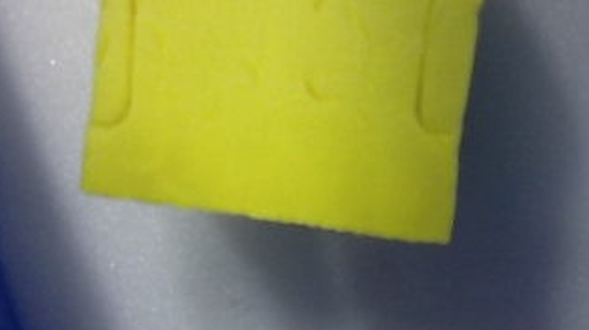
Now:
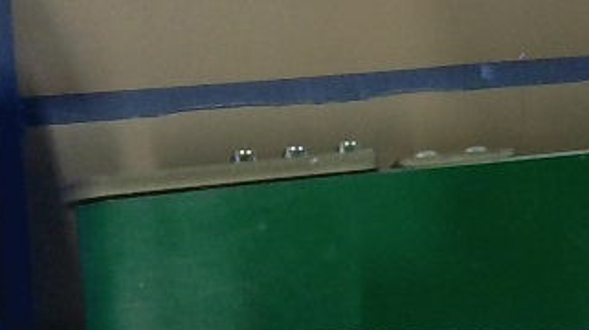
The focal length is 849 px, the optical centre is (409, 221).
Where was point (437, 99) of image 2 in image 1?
out of view
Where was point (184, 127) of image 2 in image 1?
out of view
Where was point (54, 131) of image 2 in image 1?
out of view
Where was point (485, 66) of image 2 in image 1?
out of view
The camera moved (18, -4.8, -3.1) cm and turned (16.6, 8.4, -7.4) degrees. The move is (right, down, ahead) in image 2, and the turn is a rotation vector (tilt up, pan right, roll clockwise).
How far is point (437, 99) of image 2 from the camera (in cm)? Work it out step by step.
In image 1: out of view, so can't triangulate
Estimated depth ≈ 30.7 cm
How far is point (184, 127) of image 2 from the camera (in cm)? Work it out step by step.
In image 1: out of view, so can't triangulate
Estimated depth ≈ 29.1 cm
